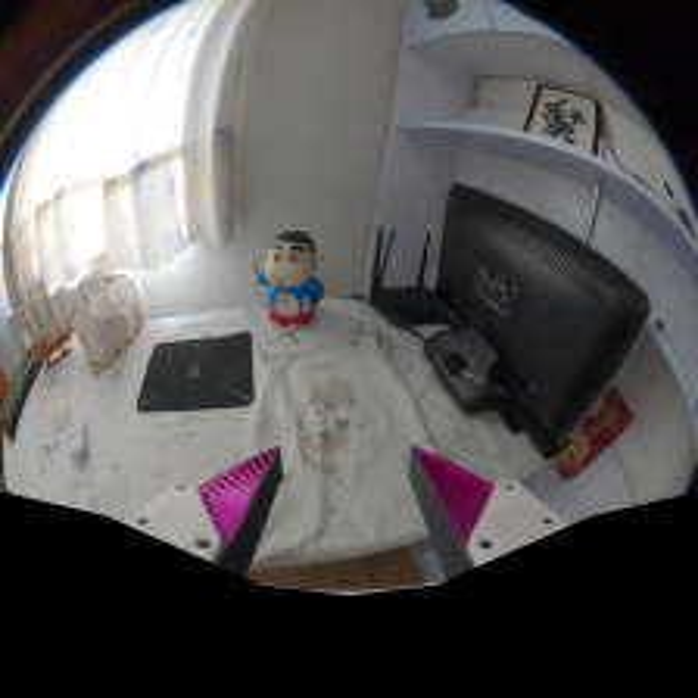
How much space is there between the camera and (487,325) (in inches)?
19.49

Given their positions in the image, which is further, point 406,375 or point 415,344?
point 415,344

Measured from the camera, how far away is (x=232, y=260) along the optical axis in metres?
0.820

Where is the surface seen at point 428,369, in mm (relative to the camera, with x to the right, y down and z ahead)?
(178, 48, 595)

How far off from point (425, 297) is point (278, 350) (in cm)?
44.9

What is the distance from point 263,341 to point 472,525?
1.871 feet

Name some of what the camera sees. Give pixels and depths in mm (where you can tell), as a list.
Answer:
- cartoon figurine [294,282]: 541 mm
- white mouse [79,440]
- black mousepad [194,375]: 483 mm
- white table [157,459]: 335 mm
- black monitor [537,291]: 350 mm

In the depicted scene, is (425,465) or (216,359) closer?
(425,465)

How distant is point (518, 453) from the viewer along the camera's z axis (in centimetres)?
44.3

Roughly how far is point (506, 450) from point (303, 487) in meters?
0.389

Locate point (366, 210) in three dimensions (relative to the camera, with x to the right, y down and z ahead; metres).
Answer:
(0.057, -0.463, 0.838)

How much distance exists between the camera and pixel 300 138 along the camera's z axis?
61.9 cm

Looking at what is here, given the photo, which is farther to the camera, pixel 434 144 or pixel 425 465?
pixel 434 144

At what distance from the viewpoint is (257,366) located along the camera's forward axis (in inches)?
20.86

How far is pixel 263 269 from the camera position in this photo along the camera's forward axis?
0.580 meters

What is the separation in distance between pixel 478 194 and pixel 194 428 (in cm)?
68.0

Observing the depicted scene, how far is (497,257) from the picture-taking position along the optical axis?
419 mm

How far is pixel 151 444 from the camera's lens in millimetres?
352
